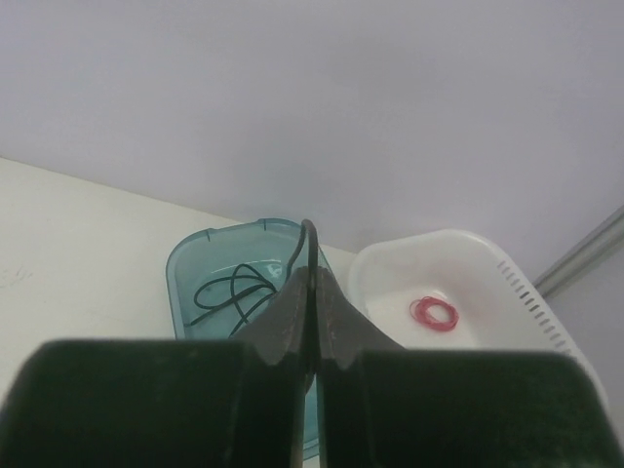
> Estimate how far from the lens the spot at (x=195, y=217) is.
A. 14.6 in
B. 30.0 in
B.
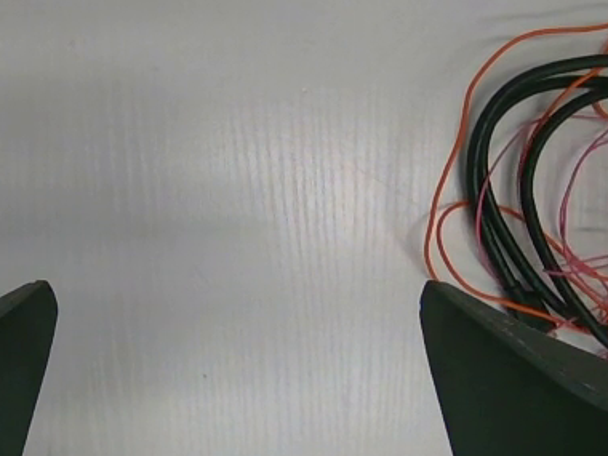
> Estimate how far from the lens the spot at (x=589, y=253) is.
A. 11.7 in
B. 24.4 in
A.
